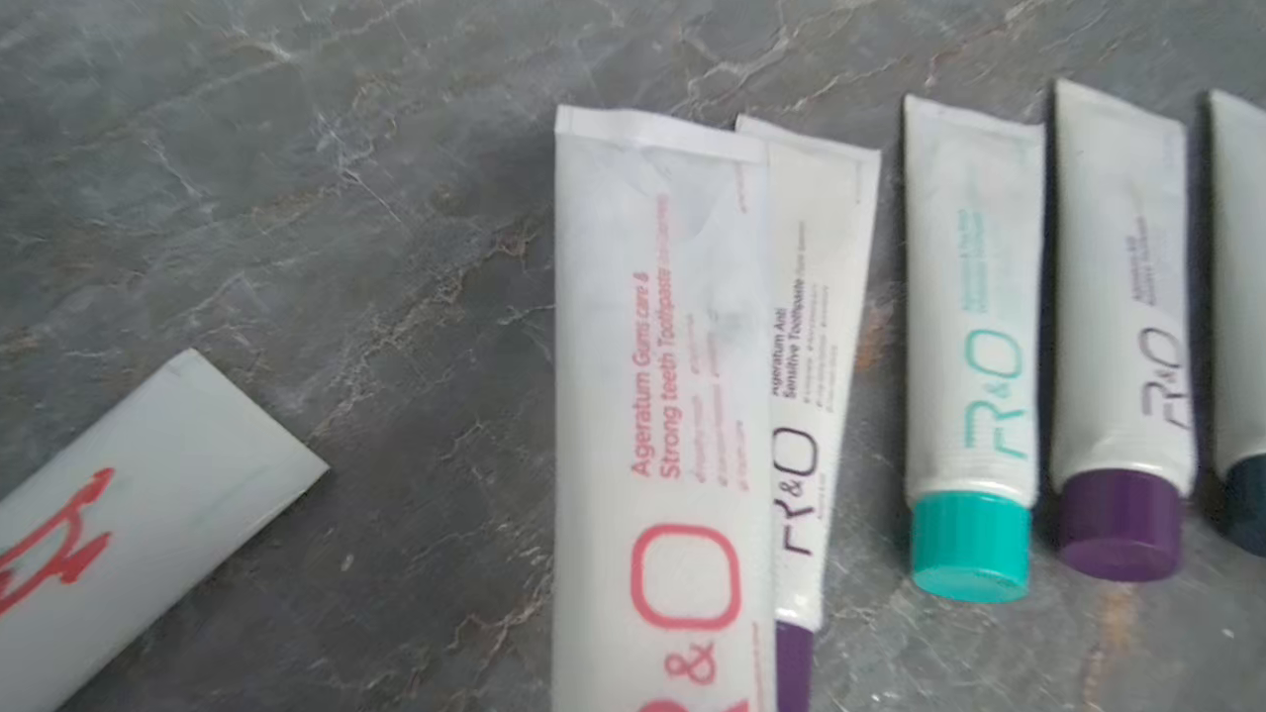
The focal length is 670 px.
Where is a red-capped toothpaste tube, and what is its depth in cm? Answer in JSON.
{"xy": [662, 489], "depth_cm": 9.0}
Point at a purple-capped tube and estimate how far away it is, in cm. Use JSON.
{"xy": [822, 315], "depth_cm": 18.0}
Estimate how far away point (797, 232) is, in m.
0.193
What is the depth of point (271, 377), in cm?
17.1
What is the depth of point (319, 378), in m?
0.172
